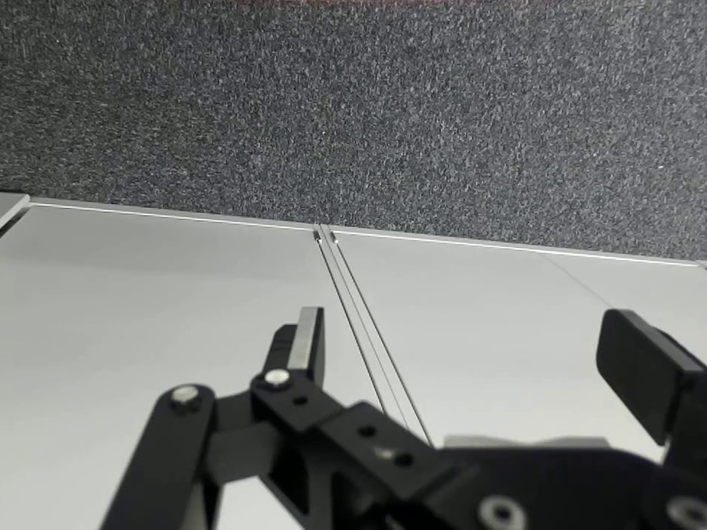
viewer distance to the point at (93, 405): 62.0 cm
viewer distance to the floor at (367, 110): 126.6 cm
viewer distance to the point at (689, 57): 129.7 cm
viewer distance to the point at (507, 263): 135.2 cm
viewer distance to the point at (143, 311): 83.3 cm
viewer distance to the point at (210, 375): 71.5 cm
